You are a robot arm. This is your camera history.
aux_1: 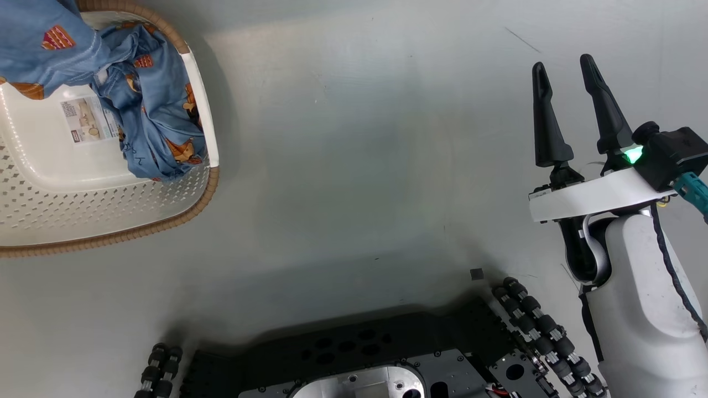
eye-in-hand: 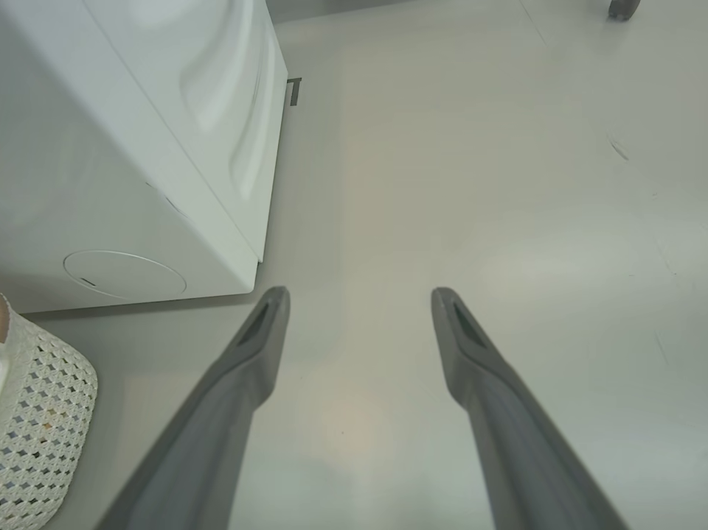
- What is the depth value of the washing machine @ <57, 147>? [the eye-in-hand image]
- 23.0 centimetres
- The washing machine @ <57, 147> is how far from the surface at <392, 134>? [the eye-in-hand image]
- 46.7 centimetres
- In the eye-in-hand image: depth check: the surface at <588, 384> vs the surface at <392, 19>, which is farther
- The surface at <392, 19>
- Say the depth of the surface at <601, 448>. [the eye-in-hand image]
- 30.1 centimetres
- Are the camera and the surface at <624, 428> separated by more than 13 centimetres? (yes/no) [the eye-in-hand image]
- Yes
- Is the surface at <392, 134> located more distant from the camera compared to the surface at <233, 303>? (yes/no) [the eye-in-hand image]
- Yes
